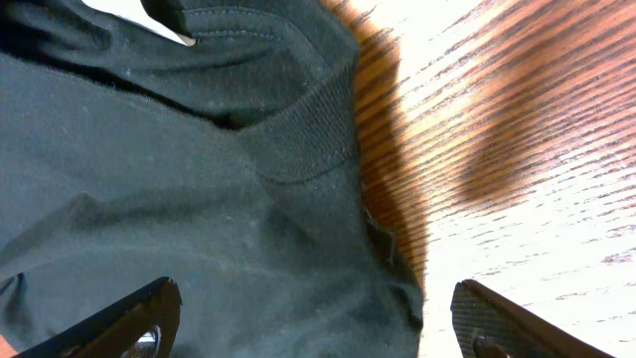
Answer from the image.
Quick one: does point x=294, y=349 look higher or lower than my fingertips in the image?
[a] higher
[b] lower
b
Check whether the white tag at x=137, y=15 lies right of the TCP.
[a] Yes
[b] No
b
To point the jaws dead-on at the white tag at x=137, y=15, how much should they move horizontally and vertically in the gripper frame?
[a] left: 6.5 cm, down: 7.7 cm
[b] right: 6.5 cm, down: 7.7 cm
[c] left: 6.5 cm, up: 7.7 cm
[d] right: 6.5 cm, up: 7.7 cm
c
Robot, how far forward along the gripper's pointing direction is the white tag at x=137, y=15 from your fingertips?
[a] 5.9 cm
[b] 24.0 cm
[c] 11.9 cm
a
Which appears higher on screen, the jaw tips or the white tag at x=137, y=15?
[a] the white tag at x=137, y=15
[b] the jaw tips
a
